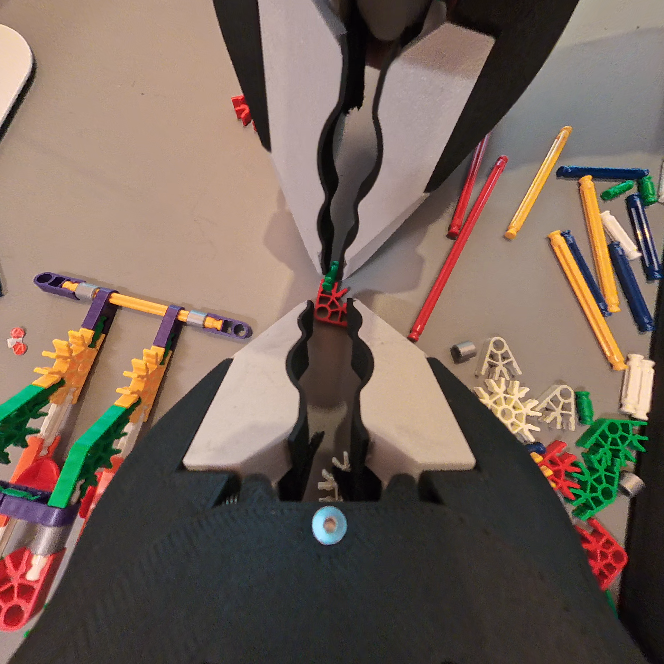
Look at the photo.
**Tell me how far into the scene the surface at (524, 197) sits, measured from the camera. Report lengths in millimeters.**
It's about 172 millimeters away.

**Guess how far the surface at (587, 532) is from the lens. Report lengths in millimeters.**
About 144 millimeters from the camera.

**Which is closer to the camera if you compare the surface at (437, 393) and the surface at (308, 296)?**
Going with the surface at (437, 393).

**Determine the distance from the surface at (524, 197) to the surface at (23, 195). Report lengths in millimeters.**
The distance is about 298 millimeters.

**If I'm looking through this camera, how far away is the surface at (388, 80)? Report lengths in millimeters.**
81 millimeters or so.

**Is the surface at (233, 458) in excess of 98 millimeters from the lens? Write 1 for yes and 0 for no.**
0

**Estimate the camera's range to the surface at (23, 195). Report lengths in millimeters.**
Approximately 161 millimeters.

